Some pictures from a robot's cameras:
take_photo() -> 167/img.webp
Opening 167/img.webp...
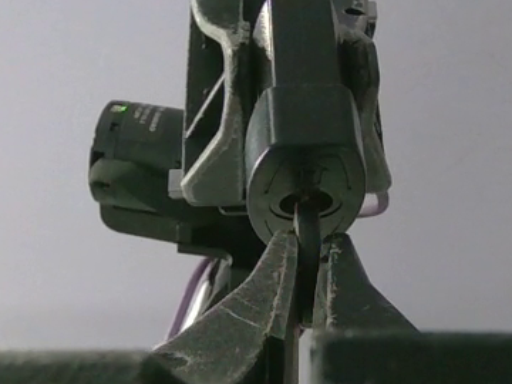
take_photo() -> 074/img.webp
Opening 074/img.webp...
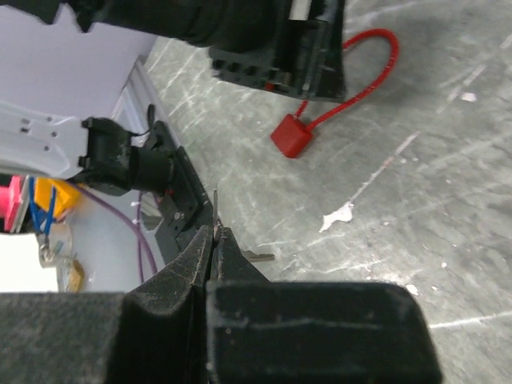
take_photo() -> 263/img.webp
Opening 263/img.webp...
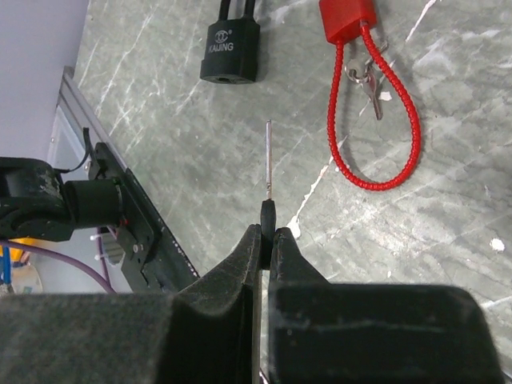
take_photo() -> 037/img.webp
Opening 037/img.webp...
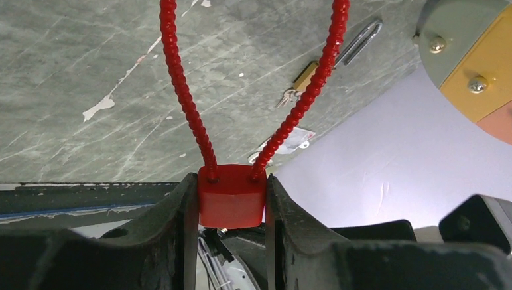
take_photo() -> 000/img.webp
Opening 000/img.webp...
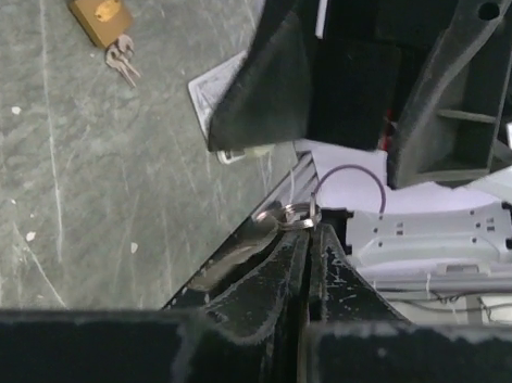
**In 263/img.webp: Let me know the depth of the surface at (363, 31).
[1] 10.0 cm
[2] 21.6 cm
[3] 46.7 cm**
[2] 21.6 cm

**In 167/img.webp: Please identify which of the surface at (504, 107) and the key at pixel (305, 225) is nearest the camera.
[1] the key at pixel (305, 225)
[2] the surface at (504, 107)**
[1] the key at pixel (305, 225)

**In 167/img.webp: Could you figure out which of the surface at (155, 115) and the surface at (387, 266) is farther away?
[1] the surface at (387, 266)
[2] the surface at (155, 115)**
[1] the surface at (387, 266)

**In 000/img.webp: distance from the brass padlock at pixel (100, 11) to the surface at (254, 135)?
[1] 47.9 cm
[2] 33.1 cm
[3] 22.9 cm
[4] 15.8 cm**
[2] 33.1 cm

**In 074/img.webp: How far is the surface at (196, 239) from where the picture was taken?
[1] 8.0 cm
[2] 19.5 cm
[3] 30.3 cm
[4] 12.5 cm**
[4] 12.5 cm

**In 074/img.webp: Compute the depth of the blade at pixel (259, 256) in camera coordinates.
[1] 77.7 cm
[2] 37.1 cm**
[2] 37.1 cm

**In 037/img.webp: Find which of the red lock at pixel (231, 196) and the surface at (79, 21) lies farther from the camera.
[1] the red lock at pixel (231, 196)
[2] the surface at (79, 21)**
[2] the surface at (79, 21)

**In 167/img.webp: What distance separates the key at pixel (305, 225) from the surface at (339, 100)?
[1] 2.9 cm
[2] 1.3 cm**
[1] 2.9 cm

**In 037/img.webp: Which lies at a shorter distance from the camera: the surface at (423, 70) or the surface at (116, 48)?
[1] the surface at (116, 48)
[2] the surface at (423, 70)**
[1] the surface at (116, 48)

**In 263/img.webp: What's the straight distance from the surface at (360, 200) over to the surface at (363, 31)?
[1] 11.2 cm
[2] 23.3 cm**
[1] 11.2 cm

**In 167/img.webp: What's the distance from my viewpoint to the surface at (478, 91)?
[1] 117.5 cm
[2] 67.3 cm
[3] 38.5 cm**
[2] 67.3 cm

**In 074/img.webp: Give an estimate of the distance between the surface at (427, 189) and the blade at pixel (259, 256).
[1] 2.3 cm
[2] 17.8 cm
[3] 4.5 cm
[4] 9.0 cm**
[2] 17.8 cm

